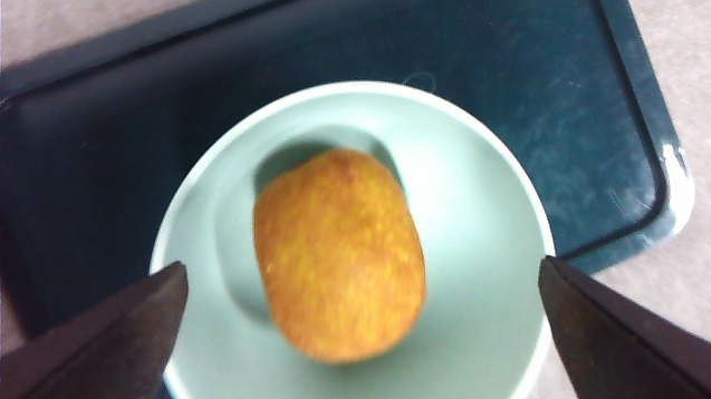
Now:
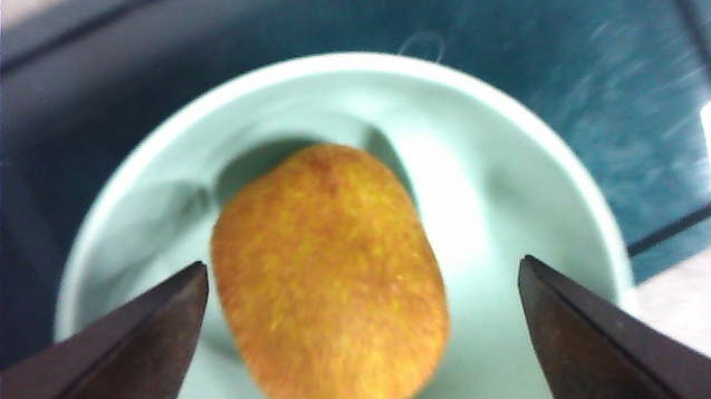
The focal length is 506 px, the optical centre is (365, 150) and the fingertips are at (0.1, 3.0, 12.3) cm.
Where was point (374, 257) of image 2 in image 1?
[376, 231]
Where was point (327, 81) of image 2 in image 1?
[347, 101]
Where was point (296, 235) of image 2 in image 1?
[320, 211]
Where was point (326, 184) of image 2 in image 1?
[345, 176]
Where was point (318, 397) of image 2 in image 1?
[327, 334]
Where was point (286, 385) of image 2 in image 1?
[303, 322]
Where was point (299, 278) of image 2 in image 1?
[320, 241]
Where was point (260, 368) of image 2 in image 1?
[284, 307]
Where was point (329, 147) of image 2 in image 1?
[347, 150]
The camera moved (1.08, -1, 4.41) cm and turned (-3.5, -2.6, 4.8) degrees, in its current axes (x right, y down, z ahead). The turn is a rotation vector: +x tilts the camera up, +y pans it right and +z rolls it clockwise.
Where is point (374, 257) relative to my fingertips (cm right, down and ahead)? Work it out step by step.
Match in image 1: (376, 231)
Lens distortion: small
Corrected for the turn = (376, 231) rotated by (3.5, 2.6, -4.8) degrees = (404, 198)
Shift in y = 198 - 257 = -59 px
Pixels from centre = 198 - 150 = 48 px
Depth = (focal length * move down - pixels from centre * move ahead) / shift = (506 * (-1) - 48 * 4.41) / (-59) = (-506 - 211.68) / (-59) = -717.68 / (-59) = 12.2 cm
Right of the camera = (x - centre x) * depth / focal length = (374 - 365) * 12.2 / 506 = 0.2 cm
Down from the camera = (y - centre y) * depth / focal length = (257 - 150) * 12.2 / 506 = 2.6 cm
From the fingertips = (right, down, depth) - fingertips = (0.2, 2.6, 12.2) - (0.1, 3.0, 12.3) = (0.1, -0.4, -0.1) cm
Between the fingers? yes
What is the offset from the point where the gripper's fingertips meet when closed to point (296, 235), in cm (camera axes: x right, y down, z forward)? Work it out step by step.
Match in image 1: (320, 211)
Lens distortion: small
Corrected for the turn = (320, 211) rotated by (3.5, 2.6, -4.8) degrees = (347, 182)
Shift in y = 182 - 235 = -53 px
Pixels from centre = 182 - 150 = 32 px
Depth = (focal length * move down - pixels from centre * move ahead) / shift = (506 * (-1) - 32 * 4.41) / (-53) = (-506 - 141.12) / (-53) = -647.12 / (-53) = 12.2 cm
Right of the camera = (x - centre x) * depth / focal length = (296 - 365) * 12.2 / 506 = -1.7 cm
Down from the camera = (y - centre y) * depth / focal length = (235 - 150) * 12.2 / 506 = 2.0 cm
From the fingertips = (right, down, depth) - fingertips = (-1.7, 2.0, 12.2) - (0.1, 3.0, 12.3) = (-1.8, -1.0, -0.1) cm
Between the fingers? yes
